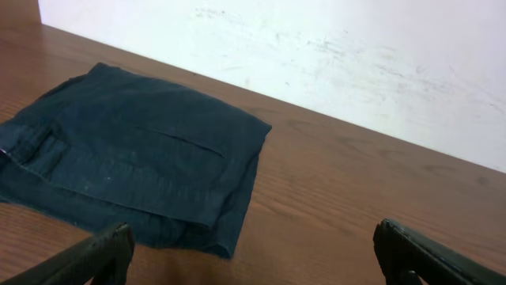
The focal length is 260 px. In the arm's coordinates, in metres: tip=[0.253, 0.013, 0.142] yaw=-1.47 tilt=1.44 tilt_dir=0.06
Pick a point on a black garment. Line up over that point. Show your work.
Black garment: pixel (130, 150)
Spot straight below the gripper: below the image
Error right in the image: about -0.102 m
Error up in the image: about 0.160 m
Image right, in the arm's axes = (cos(yaw), sin(yaw)) = (cos(-1.47), sin(-1.47)) = (0.101, -0.995)
Image up, in the arm's axes = (-sin(yaw), cos(yaw)) = (0.995, 0.101)
Move = error right * image right + error up * image up = -0.102 * (0.101, -0.995) + 0.160 * (0.995, 0.101) = (0.149, 0.118) m
New position = tip + move = (0.253, 0.013) + (0.149, 0.118) = (0.402, 0.131) m
Length of the move = sqrt(0.149^2 + 0.118^2) = 0.190 m
Lined up before moving (within 0.02 m)? 0.190 >= 0.02, so no
